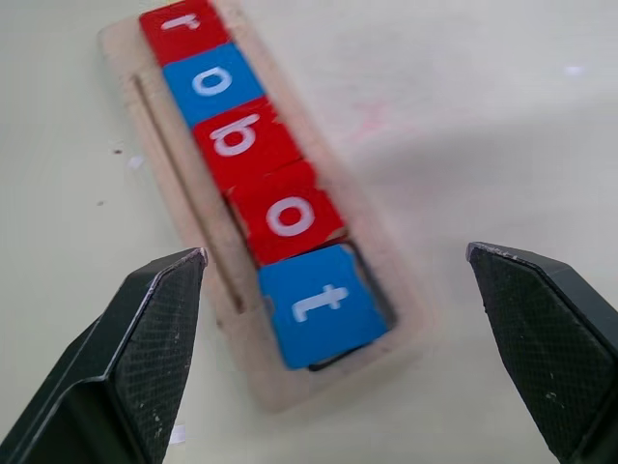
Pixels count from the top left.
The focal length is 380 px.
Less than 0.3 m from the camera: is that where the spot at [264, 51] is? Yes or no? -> Yes
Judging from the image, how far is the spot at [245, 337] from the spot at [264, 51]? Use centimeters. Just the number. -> 12.3
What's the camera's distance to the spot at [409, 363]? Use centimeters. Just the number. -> 11.3
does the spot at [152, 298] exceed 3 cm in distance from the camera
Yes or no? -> Yes
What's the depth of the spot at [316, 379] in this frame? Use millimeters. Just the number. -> 114
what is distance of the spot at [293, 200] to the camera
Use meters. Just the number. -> 0.133
